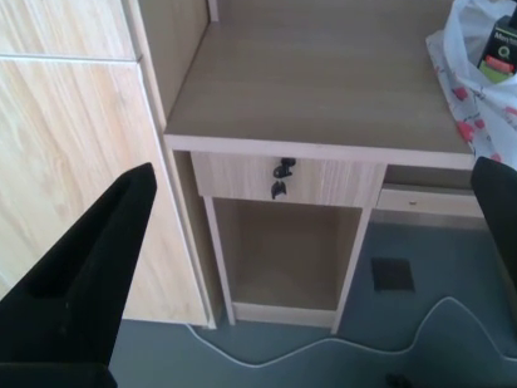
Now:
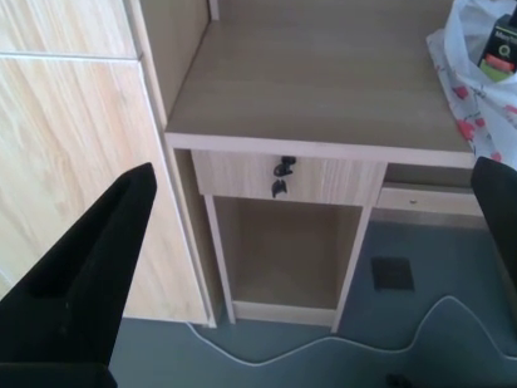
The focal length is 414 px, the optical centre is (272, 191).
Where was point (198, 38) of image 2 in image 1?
[198, 39]
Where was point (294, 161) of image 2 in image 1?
[293, 163]
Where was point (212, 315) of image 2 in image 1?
[212, 317]
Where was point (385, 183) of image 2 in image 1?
[385, 185]
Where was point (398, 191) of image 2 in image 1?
[398, 192]
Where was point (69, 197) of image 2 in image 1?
[68, 199]
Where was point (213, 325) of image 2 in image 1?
[213, 327]
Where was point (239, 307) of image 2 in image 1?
[238, 308]
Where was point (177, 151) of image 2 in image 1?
[176, 153]
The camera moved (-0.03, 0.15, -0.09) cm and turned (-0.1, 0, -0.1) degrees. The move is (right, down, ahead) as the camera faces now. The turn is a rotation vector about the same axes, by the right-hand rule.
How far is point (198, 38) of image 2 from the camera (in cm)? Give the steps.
Same point in image 1: (198, 39)
Lens distortion: small
Without the rotation = (198, 39) rotated by (0.1, 0, 0.1) degrees = (198, 38)
Disparity in x = 198 - 198 = 0 px, too small to triangulate
Depth by eye ~ 70.3 cm
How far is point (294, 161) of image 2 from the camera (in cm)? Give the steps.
Same point in image 1: (293, 163)
Lens distortion: small
Without the rotation = (293, 163) rotated by (0.1, 0, 0.1) degrees = (293, 162)
Disparity in x = 293 - 294 = -1 px, too small to triangulate
Depth by eye ~ 59.8 cm
